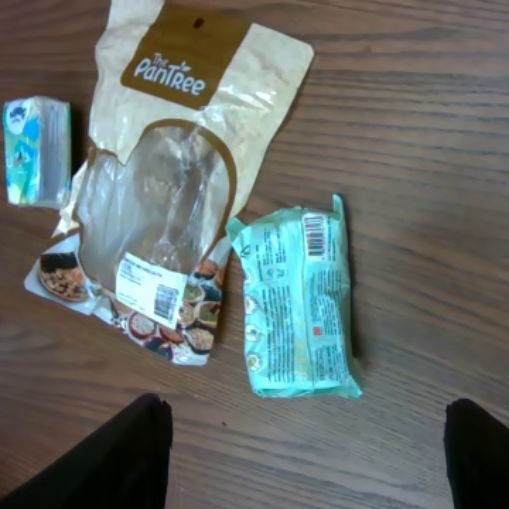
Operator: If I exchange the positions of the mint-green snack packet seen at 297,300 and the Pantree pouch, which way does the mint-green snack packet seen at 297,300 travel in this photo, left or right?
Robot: left
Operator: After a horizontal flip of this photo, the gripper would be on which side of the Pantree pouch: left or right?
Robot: left
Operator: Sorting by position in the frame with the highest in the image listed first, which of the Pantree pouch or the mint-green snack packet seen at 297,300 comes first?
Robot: the Pantree pouch
